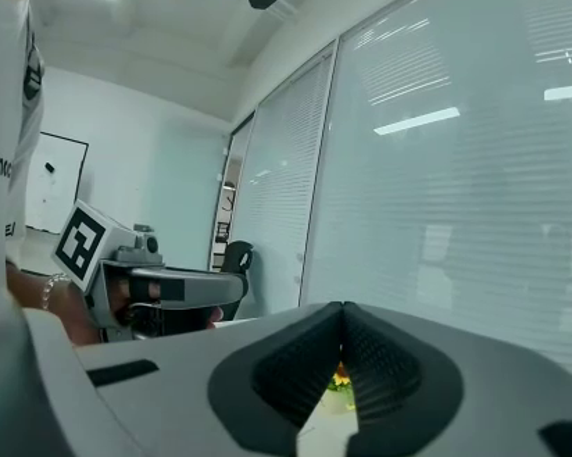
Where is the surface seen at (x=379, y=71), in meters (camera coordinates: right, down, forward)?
(0.319, -0.582, 0.598)

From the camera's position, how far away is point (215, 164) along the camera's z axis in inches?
95.78

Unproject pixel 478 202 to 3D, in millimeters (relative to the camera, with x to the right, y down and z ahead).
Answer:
(414, -49, 336)

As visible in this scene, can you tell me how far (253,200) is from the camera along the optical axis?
4.689ft

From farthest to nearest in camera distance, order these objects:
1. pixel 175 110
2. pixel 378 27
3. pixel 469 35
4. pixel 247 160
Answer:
1. pixel 175 110
2. pixel 247 160
3. pixel 378 27
4. pixel 469 35

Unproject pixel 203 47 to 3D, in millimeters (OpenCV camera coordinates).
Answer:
(-1186, -2201, 2150)

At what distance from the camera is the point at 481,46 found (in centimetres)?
27.9

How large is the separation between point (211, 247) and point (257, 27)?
252.7 cm

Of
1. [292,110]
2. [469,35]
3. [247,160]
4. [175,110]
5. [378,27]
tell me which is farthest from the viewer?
[175,110]

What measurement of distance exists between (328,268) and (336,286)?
0.073 meters

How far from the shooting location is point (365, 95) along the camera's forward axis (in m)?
0.652

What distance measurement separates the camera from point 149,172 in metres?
2.126

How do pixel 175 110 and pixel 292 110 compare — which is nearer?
pixel 292 110

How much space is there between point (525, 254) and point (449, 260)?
17.1 cm

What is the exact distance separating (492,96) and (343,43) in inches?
32.85

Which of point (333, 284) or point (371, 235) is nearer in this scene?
point (371, 235)

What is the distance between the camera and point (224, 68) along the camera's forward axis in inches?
91.55

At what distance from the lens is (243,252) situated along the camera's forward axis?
4.006 ft

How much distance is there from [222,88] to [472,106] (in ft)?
9.188

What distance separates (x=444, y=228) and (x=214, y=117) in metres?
2.655

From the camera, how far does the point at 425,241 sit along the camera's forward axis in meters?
0.450

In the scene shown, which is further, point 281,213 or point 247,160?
point 247,160

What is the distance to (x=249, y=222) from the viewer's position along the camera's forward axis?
1442 mm
